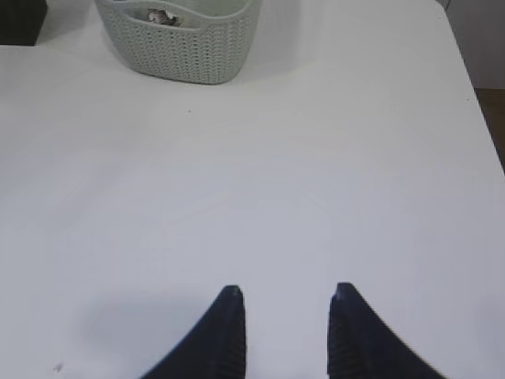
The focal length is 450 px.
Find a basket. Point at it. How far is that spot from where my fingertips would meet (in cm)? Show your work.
Where the fingertips would meet: at (285, 296), depth ≈ 12.1 cm
Basket: at (205, 50), depth ≈ 42.9 cm
Ahead = object depth − fingertip depth = 42.9 − 12.1 = 30.8 cm
Right of the fingertips ≈ -7.8 cm
Down from the fingertips ≈ -17.0 cm
Distance = √(ahead² + right² + down²) = √(30.8² + (-7.8)² + (-17.0)²) = 36.0 cm
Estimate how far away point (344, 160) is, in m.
0.45
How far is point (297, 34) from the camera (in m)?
0.55
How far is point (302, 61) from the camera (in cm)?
52.0
